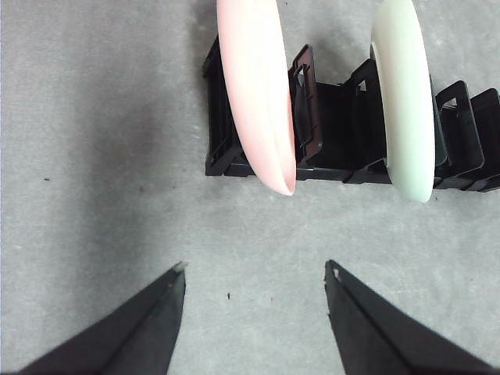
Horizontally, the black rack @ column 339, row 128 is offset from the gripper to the right.
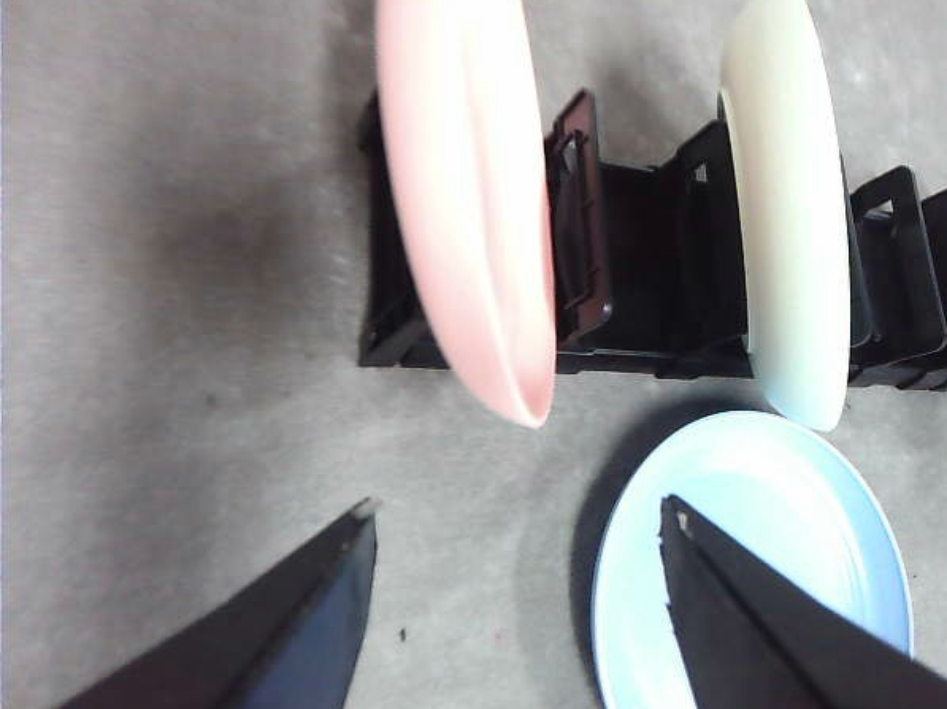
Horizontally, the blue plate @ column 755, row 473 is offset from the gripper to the right.
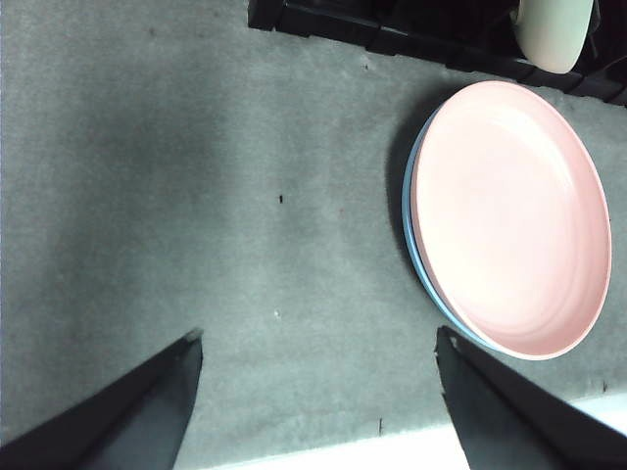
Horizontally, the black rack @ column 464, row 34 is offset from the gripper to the right.
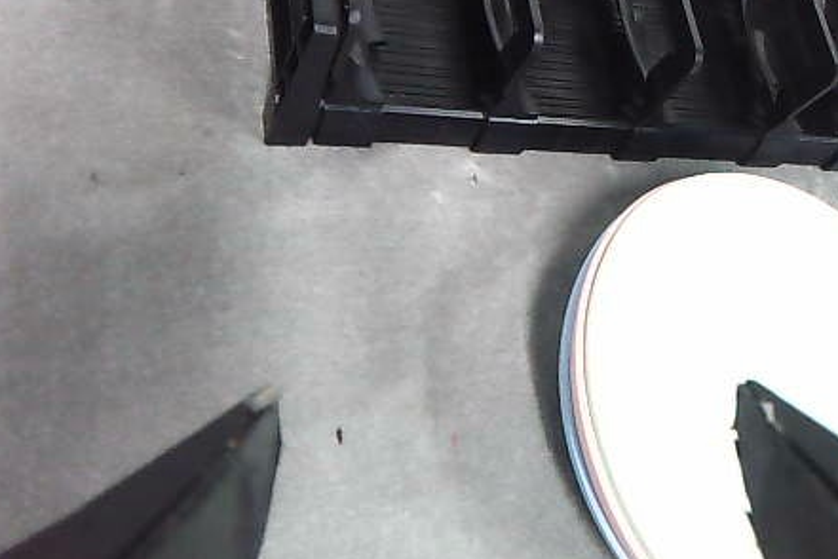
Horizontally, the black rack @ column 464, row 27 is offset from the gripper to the left.
